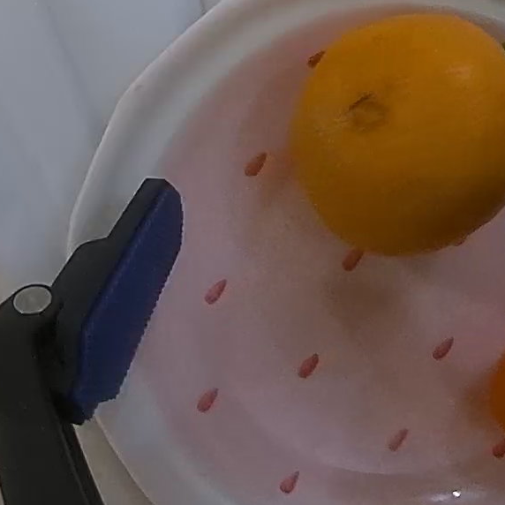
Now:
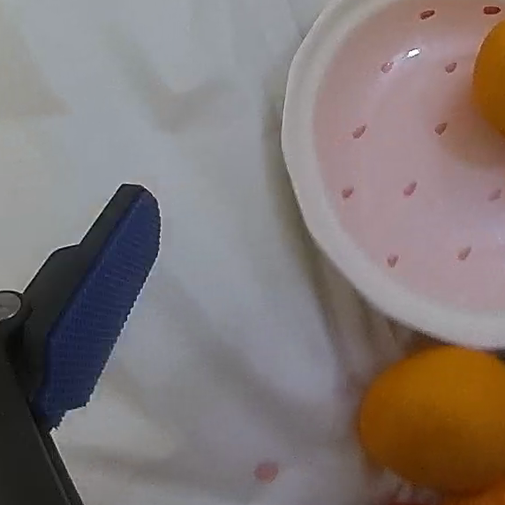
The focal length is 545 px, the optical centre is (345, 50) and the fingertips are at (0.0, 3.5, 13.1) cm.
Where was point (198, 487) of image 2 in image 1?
out of view
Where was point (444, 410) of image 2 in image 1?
out of view
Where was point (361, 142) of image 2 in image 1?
[221, 307]
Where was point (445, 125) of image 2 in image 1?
[359, 253]
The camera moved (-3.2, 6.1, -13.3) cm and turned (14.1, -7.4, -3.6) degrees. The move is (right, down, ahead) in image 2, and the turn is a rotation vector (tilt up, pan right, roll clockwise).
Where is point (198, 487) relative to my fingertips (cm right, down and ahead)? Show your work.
Same point in image 1: out of view, so can't triangulate
Depth by eye ≈ 15.6 cm
Right of the camera ≈ -5.8 cm
Down from the camera ≈ 17.1 cm
Offset = (right, down, depth) − fingertips = (-5.8, 17.1, 15.6) − (0.0, 3.5, 13.1) = (-5.8, 13.6, 2.5) cm
Between the fingers? no
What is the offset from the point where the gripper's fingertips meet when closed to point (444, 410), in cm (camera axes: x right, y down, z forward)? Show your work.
Same point in image 1: out of view, so can't triangulate
Depth by eye ≈ 15.9 cm
Right of the camera ≈ 3.5 cm
Down from the camera ≈ 12.7 cm
Offset = (right, down, depth) − fingertips = (3.5, 12.7, 15.9) − (0.0, 3.5, 13.1) = (3.5, 9.2, 2.8) cm
Between the fingers? no
